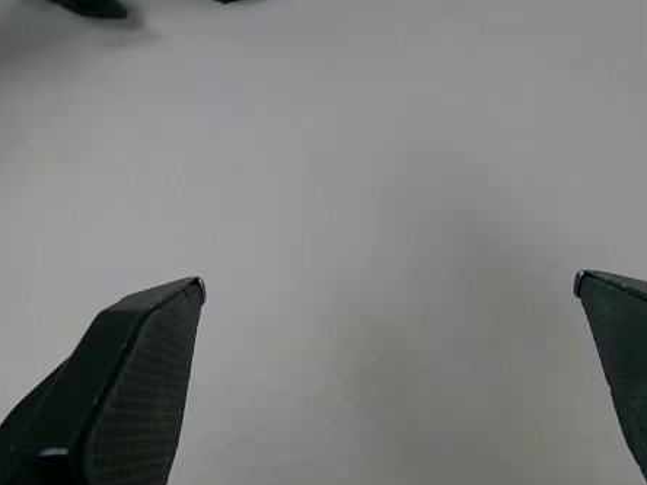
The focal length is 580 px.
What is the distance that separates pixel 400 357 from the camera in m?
0.23

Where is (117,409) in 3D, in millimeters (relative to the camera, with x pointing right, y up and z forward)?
(-24, -19, 66)

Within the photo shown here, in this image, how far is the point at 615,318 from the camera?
0.298 ft

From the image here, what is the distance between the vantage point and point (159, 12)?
15.44 inches

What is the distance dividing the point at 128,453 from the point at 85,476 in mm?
10

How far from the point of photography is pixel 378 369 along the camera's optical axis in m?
0.23

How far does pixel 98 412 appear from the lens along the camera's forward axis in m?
0.06

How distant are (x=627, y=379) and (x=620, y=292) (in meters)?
0.01

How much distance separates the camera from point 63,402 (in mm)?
63

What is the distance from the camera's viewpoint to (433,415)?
8.60 inches

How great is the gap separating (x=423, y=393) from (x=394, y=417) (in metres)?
0.01

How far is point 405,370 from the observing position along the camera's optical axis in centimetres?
23.0

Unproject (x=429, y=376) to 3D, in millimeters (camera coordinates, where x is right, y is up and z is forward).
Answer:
(42, -53, 227)

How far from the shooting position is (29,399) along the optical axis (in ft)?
0.23

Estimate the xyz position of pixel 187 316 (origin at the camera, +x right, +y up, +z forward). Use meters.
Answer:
(-0.022, -0.012, 0.094)

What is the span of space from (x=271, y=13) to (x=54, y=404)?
0.37 meters

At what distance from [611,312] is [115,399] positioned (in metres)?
0.08
